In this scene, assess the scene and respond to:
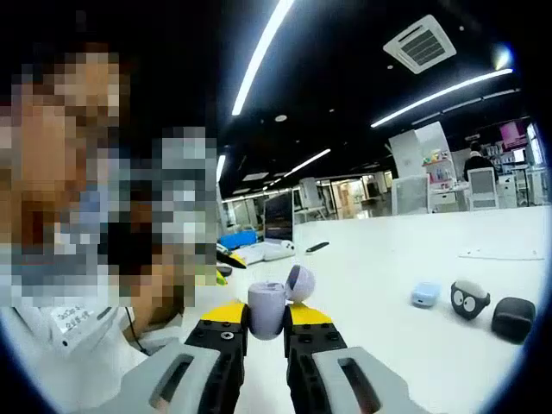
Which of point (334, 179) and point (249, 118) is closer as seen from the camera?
point (249, 118)

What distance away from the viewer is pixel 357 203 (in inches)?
202.06

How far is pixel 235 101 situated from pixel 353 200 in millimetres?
4417

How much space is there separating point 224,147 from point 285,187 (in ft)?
7.96

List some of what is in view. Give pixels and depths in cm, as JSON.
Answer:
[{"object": "open purple earbud case", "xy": [272, 304], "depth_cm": 9.6}]

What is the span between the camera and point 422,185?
44.26 inches

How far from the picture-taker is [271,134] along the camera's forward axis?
3688 mm

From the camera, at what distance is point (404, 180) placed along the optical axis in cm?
114.8

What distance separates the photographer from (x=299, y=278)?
0.332 ft

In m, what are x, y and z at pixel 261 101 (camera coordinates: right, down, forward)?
(-0.111, -1.877, 2.492)

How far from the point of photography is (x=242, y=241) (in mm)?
1279

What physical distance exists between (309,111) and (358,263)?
329.6cm

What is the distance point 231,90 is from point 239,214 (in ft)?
13.43

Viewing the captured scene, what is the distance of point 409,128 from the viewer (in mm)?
3514

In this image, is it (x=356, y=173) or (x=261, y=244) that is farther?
(x=356, y=173)

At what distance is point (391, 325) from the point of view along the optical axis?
177 mm

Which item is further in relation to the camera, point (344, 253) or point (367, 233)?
point (367, 233)

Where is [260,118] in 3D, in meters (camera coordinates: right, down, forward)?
(-0.159, -1.830, 2.990)
